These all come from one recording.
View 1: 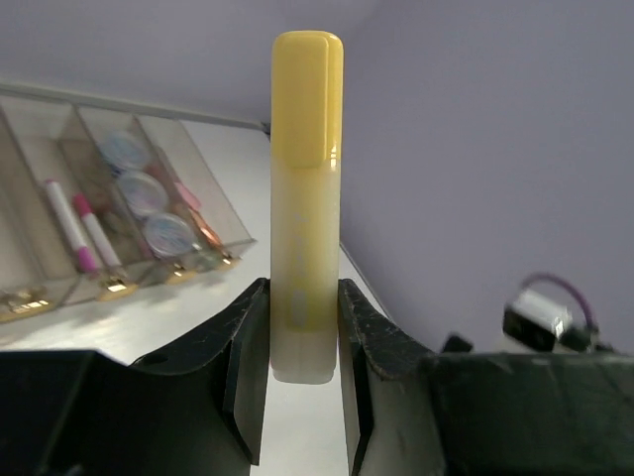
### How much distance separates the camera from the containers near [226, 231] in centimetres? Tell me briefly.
Somewhere near 55.9 cm.

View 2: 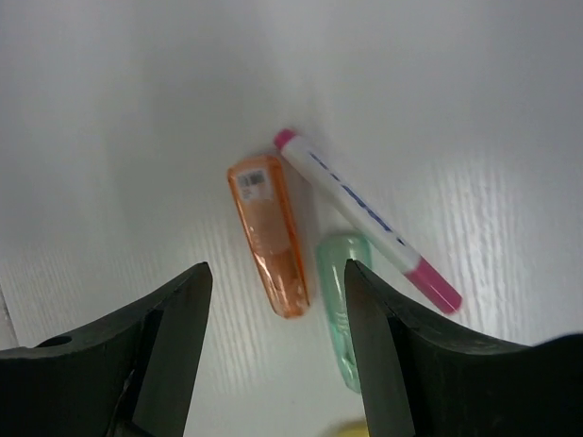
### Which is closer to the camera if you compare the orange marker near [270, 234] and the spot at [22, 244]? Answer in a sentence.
The orange marker near [270, 234] is closer.

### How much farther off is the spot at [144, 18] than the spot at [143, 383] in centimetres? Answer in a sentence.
The gap is 10.9 cm.

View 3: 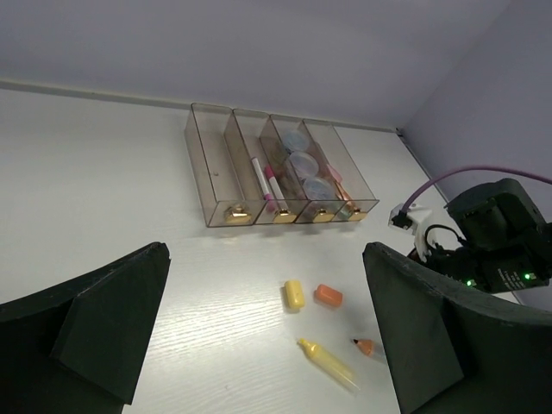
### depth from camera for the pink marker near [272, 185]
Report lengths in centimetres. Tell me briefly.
About 62.0 cm from the camera.

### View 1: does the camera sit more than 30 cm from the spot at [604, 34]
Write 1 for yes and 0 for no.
1

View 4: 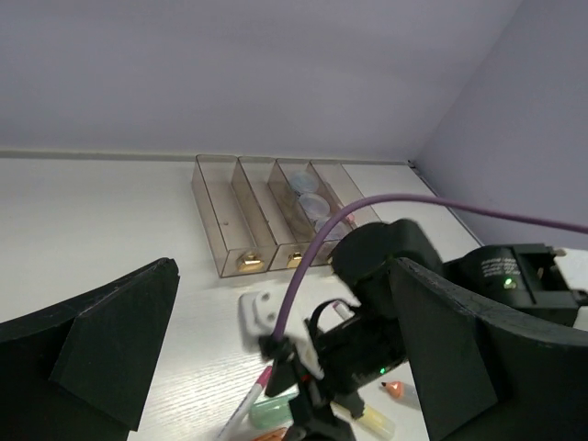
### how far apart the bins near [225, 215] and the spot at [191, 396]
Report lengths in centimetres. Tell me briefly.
Best guess: 30.6 cm.

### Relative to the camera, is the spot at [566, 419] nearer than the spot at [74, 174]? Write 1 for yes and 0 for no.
1

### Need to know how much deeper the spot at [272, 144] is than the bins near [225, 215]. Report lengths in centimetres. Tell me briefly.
Looks like 19.2 cm.

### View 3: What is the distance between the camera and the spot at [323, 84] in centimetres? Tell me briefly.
Around 79.7 cm.

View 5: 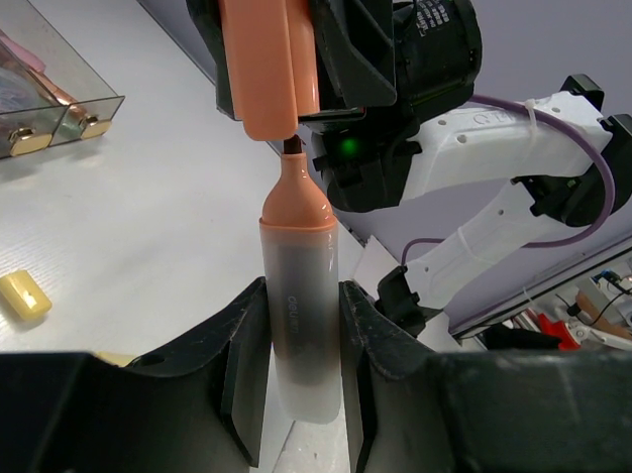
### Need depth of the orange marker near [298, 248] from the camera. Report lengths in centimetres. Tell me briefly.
About 11.5 cm from the camera.

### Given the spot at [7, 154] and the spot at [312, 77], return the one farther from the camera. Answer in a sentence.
I think the spot at [7, 154].

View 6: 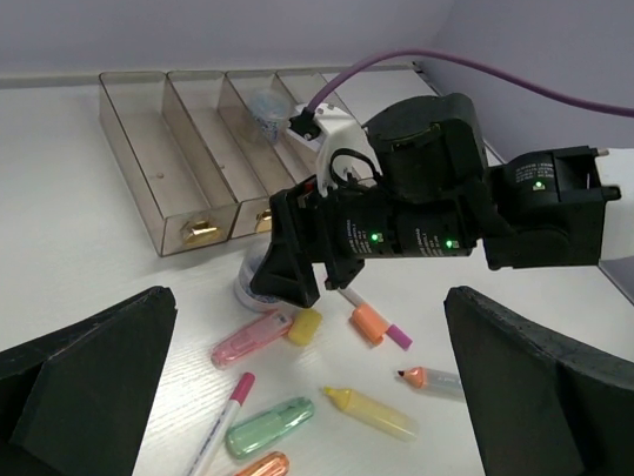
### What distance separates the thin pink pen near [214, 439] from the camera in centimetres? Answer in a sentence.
The depth is 37.7 cm.

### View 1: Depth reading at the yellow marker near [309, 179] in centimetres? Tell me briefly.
12.6 cm, roughly.

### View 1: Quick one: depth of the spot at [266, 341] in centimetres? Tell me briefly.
About 12.3 cm from the camera.

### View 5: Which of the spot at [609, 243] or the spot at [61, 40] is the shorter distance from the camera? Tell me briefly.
the spot at [61, 40]

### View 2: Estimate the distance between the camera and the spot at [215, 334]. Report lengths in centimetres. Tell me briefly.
Roughly 21.2 cm from the viewpoint.

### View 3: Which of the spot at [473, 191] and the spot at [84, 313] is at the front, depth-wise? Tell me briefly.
the spot at [84, 313]

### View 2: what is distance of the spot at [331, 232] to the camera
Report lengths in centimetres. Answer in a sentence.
It's about 19.2 cm away.

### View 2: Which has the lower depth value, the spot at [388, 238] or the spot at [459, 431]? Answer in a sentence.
That would be the spot at [459, 431].

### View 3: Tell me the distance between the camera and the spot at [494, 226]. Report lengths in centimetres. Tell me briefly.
34.1 cm.

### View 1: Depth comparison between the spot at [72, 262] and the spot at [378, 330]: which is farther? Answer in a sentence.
I think the spot at [72, 262].

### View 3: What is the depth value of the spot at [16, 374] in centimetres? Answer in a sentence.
It's 6.7 cm away.

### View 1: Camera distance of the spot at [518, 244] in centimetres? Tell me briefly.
Roughly 72.4 cm.

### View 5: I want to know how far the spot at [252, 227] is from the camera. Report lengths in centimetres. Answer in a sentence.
It's about 60.4 cm away.

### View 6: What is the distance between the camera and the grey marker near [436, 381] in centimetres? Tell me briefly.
48.6 cm from the camera.

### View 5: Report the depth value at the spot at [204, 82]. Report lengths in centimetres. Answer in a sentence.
It's about 74.9 cm away.

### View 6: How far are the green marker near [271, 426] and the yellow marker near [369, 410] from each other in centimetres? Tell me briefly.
Just about 9.8 cm.

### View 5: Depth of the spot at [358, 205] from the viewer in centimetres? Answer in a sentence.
The depth is 30.6 cm.

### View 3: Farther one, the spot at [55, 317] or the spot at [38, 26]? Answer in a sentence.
The spot at [38, 26] is the farther one.

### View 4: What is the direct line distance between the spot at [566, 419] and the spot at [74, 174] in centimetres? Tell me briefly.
66.4 cm

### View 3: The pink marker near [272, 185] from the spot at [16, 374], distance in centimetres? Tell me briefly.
Around 56.1 cm, point to point.

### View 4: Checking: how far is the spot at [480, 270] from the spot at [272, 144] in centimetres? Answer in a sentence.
That's roughly 61.8 cm.

